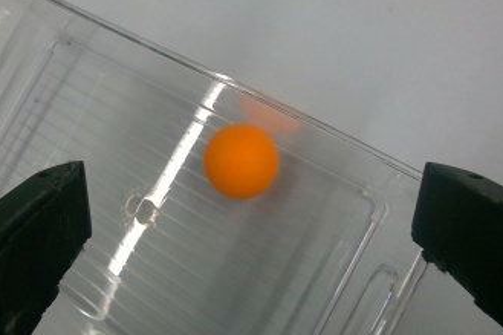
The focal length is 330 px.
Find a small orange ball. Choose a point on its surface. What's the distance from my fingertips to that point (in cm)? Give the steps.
Where the fingertips would meet: pixel (250, 173), depth ~ 11.4 cm
Small orange ball: pixel (240, 155), depth ~ 16.9 cm
Ahead = object depth - fingertip depth = 16.9 - 11.4 = 5.5 cm
Right of the fingertips ~ 0.0 cm
Down from the fingertips ~ -0.6 cm
Distance = sqrt(ahead**2 + right**2 + down**2) = sqrt(5.5**2 + 0.0**2 + (-0.6)**2) = 5.5 cm
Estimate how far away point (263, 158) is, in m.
0.17
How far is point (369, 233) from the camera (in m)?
0.19
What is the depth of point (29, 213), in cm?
6.4
